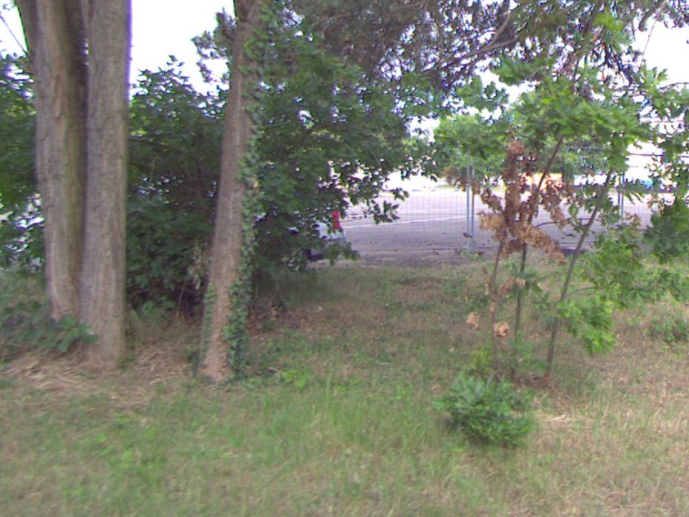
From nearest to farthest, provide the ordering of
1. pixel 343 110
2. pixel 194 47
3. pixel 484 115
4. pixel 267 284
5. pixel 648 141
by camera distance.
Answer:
1. pixel 648 141
2. pixel 484 115
3. pixel 343 110
4. pixel 267 284
5. pixel 194 47

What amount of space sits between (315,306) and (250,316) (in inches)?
32.2

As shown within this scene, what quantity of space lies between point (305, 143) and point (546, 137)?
3376mm

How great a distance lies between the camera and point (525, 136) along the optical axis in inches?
178

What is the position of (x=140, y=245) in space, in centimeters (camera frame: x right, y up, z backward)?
(-159, 11, -696)

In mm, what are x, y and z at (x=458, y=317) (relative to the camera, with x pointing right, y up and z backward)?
(1051, -520, -7486)

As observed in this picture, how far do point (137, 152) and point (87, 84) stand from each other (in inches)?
77.3

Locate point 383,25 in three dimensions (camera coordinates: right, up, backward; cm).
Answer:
(37, 218, -787)

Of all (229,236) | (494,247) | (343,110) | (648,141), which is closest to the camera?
(648,141)

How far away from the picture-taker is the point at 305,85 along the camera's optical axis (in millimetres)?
6208

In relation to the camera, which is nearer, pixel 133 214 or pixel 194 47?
pixel 133 214

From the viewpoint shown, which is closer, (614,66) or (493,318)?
(493,318)

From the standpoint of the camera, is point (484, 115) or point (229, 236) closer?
point (484, 115)

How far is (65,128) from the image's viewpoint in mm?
5650

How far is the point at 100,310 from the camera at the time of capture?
5.45 m

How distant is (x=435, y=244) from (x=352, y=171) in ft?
27.8

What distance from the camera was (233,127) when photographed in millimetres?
5236

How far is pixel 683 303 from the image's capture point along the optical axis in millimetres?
6778

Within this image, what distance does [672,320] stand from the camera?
21.5 ft

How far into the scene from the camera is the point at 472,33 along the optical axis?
580 inches

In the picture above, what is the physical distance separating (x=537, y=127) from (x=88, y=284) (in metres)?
2.92

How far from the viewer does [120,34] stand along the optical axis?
5.23 m

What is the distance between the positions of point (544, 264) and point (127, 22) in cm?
611
